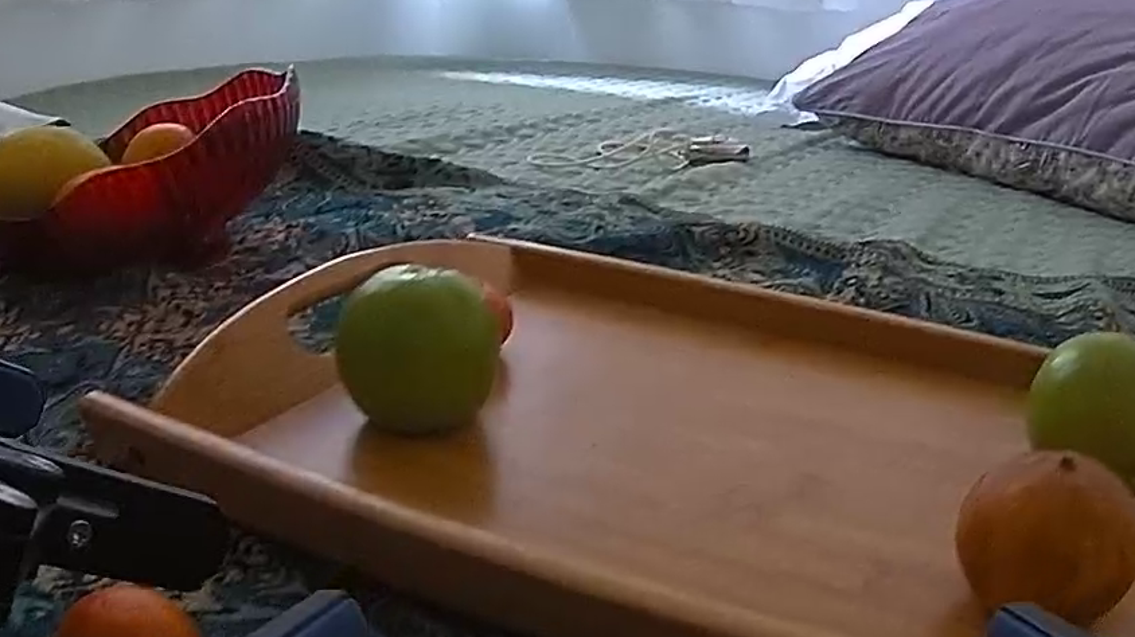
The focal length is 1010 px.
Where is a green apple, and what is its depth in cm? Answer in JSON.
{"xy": [418, 332], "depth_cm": 30.9}
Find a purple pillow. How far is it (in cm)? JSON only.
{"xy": [1098, 96], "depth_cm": 88.9}
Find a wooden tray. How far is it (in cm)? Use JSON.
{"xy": [709, 489], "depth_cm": 31.2}
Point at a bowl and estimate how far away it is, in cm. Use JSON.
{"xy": [156, 210], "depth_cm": 45.7}
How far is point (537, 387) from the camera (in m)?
0.375
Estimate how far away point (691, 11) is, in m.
1.741
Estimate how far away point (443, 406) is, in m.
0.316
